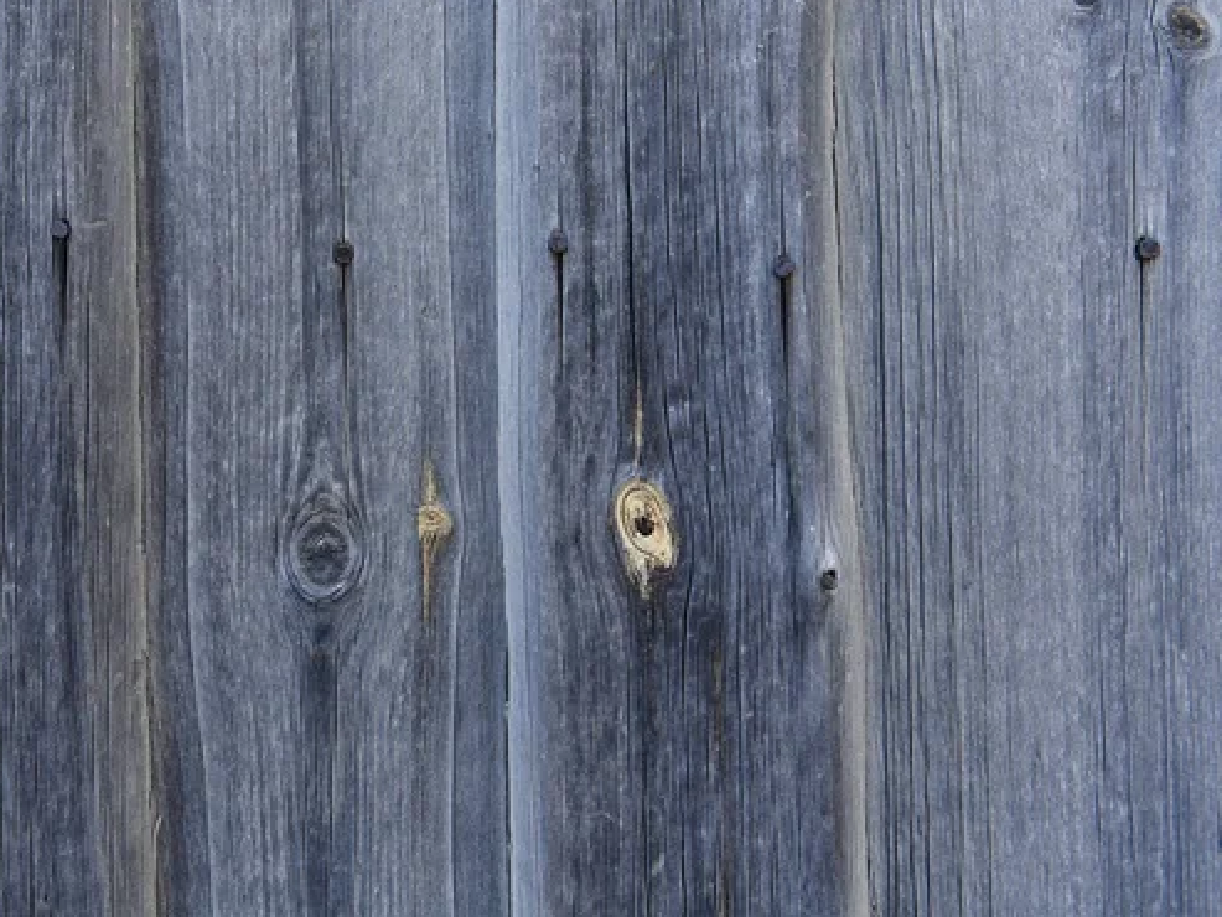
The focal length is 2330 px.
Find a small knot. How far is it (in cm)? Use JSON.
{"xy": [643, 531], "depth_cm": 91.0}
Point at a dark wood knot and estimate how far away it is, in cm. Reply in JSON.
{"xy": [323, 548], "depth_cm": 91.6}
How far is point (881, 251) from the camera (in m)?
0.92
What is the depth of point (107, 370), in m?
0.91
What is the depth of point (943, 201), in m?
0.92
